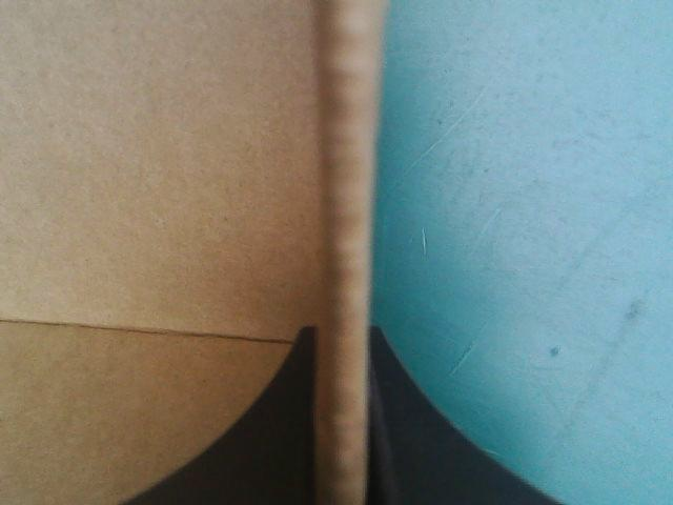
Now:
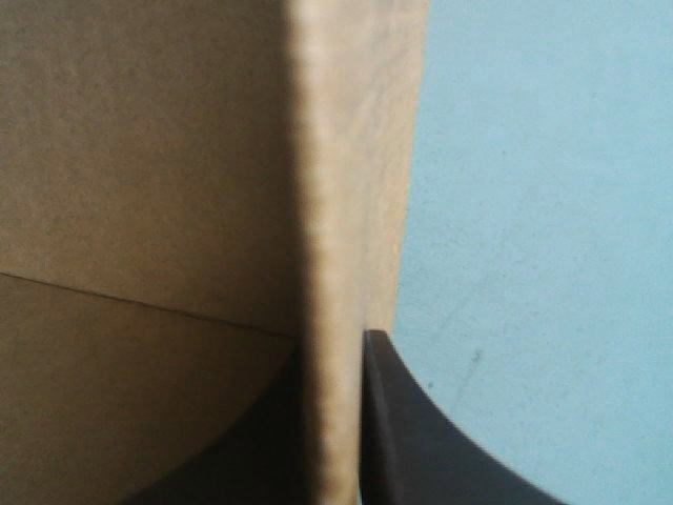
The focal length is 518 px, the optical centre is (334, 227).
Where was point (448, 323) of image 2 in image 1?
[583, 261]
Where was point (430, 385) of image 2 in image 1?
[554, 352]
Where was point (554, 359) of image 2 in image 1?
out of view
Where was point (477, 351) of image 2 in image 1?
[635, 303]
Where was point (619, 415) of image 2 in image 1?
out of view
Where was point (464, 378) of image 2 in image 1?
[611, 342]
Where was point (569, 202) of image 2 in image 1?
out of view
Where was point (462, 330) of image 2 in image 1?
[607, 272]
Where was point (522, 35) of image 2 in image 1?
out of view
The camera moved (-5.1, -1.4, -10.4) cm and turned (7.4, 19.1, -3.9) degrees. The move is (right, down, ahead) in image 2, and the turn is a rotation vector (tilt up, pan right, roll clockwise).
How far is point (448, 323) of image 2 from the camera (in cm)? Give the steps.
Same point in image 1: (583, 261)
Lens distortion: small
Without the rotation = (583, 261) rotated by (-7.4, -19.1, 3.9) degrees = (391, 333)
Disparity in x = 391 - 448 = -57 px
Pixels from centre = 391 - 334 = 57 px
Depth = (focal length * move right - pixels from centre * move ahead) / disparity = (518 * (-5.1) - 57 * (-10.4)) / (-57) = (-2641.8 - (-592.8)) / (-57) = -2049 / (-57) = 35.9 cm
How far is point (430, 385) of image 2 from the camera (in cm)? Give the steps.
Same point in image 1: (554, 352)
Lens distortion: small
Without the rotation = (554, 352) rotated by (-7.4, -19.1, 3.9) degrees = (363, 422)
Disparity in x = 363 - 430 = -67 px
Pixels from centre = 363 - 334 = 29 px
Depth = (focal length * move right - pixels from centre * move ahead) / disparity = (518 * (-5.1) - 29 * (-10.4)) / (-67) = (-2641.8 - (-301.6)) / (-67) = -2340.2 / (-67) = 34.9 cm
